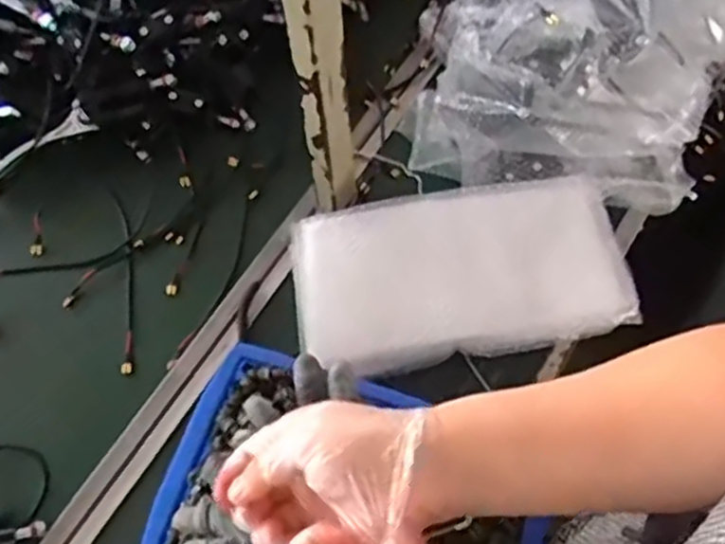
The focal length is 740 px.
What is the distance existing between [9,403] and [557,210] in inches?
22.63

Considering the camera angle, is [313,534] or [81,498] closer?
[313,534]

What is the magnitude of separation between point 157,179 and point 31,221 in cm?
14.2

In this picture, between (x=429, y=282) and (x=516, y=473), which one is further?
(x=429, y=282)

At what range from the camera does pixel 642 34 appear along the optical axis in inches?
28.18

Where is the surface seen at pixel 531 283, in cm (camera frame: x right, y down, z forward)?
(16.3, 1.1, 71.1)

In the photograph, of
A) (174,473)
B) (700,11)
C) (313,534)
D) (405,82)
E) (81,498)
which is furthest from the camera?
(405,82)

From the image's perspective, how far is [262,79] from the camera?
2.841 feet

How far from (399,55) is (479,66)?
7.12 inches

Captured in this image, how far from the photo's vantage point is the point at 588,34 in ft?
2.343

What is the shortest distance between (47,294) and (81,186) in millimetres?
129

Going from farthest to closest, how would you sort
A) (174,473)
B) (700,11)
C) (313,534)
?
(700,11), (174,473), (313,534)

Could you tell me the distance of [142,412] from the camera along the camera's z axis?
2.356ft

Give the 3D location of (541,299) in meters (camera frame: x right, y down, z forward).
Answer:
(0.172, 0.026, 0.705)

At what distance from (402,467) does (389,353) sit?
34.7 centimetres

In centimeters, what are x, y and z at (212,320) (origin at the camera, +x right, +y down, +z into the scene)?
(-15.5, 5.0, 75.9)

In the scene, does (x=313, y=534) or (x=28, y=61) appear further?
(x=28, y=61)

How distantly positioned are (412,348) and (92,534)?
1.119ft

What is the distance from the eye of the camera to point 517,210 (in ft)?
2.387

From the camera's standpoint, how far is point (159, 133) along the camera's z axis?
0.820m

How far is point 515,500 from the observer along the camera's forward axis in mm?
373

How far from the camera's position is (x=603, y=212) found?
74.4 cm

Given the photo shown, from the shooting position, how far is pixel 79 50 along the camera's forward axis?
77.6cm
